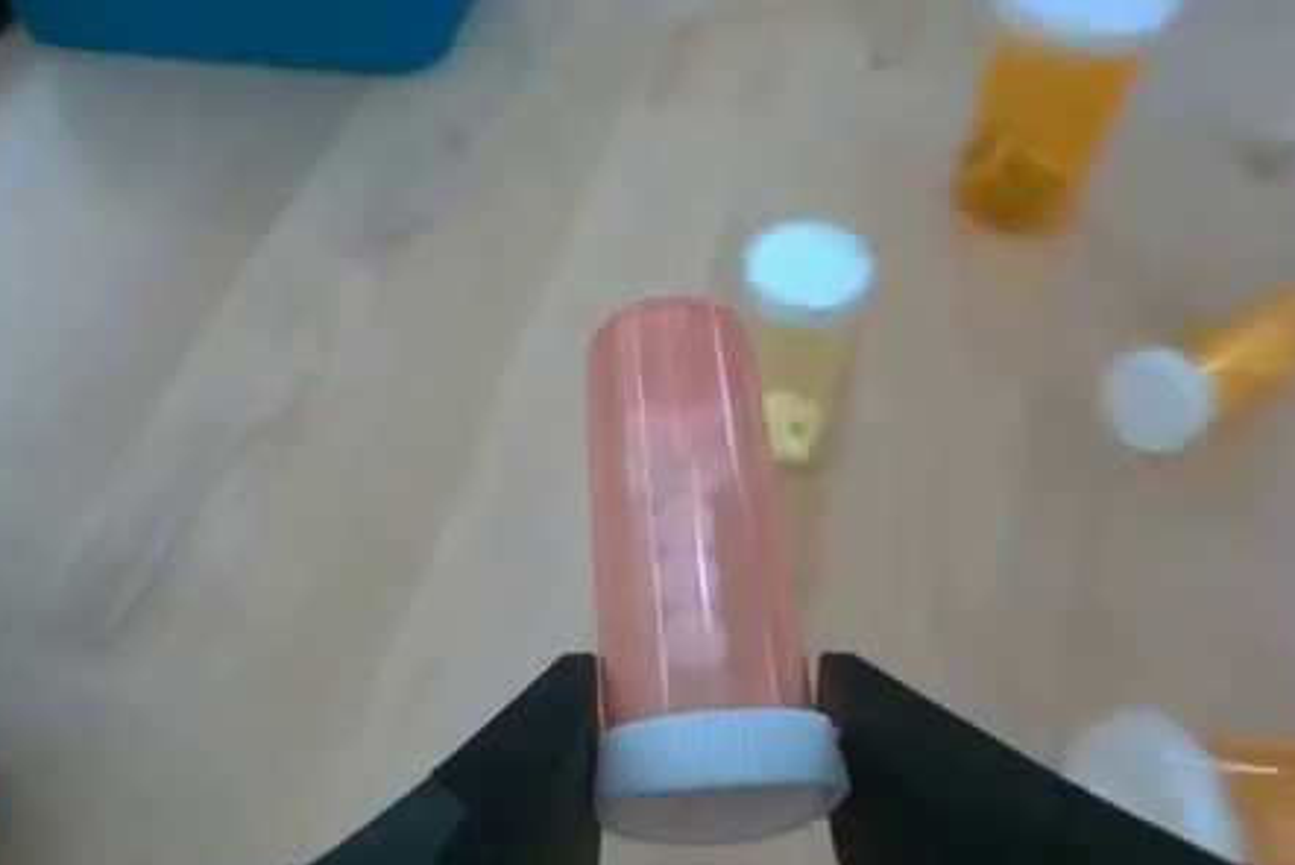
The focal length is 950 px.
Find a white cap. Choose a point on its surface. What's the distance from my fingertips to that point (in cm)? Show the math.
Where the fingertips would meet: pixel (716, 702), depth ≈ 11.0 cm
White cap: pixel (807, 262), depth ≈ 19.9 cm
Ahead = object depth - fingertip depth = 19.9 - 11.0 = 8.9 cm
Right of the fingertips ≈ 2.7 cm
Down from the fingertips ≈ -7.7 cm
Total distance = √(ahead² + right² + down²) = √(8.9² + 2.7² + (-7.7)²) = 12.1 cm
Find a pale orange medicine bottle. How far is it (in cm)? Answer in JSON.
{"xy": [716, 749], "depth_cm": 8.4}
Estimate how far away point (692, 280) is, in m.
0.283
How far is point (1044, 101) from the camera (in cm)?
25.5
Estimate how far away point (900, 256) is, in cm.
28.5
